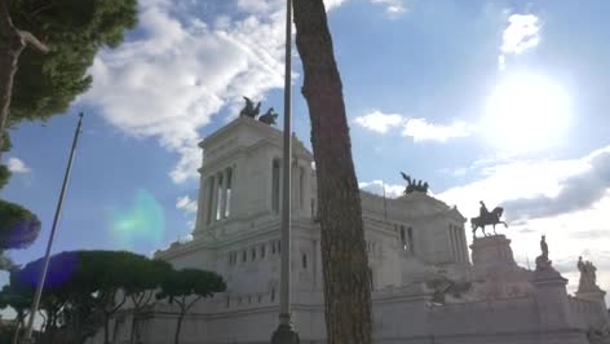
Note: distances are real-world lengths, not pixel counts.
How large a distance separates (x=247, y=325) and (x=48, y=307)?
1798 cm

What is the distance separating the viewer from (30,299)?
42.0m

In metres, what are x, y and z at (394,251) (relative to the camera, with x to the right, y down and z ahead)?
(9.99, 8.82, 50.09)

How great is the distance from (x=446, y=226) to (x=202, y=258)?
42.1m

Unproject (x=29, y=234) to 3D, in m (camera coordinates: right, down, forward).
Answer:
(-18.82, 4.29, 31.74)

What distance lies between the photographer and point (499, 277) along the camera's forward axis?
120 feet

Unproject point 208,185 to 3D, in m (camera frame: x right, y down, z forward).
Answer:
(-13.03, 1.85, 62.27)

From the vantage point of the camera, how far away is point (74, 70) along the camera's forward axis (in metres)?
17.7

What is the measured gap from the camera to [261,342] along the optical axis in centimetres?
3717

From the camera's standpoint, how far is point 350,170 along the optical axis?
529 cm

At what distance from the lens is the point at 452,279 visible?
47.6m

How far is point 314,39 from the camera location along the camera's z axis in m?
5.92

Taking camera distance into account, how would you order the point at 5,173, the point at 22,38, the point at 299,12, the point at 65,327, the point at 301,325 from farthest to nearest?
the point at 65,327
the point at 301,325
the point at 5,173
the point at 22,38
the point at 299,12

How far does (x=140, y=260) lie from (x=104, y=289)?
3.72 m

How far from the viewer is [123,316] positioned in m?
45.3

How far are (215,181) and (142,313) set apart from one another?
22.4 m

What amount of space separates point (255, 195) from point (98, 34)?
1504 inches

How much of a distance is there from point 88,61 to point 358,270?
55.1 ft

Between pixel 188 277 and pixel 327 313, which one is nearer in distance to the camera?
pixel 327 313

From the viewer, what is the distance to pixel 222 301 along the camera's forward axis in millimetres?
43955

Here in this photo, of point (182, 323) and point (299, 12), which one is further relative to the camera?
point (182, 323)

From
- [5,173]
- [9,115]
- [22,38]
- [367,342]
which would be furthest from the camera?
[5,173]
